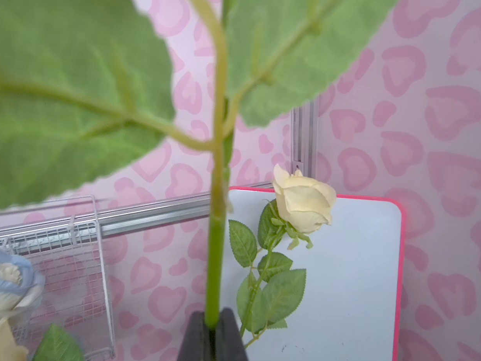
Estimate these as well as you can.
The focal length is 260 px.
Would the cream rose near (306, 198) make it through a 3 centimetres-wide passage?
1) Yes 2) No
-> 2)
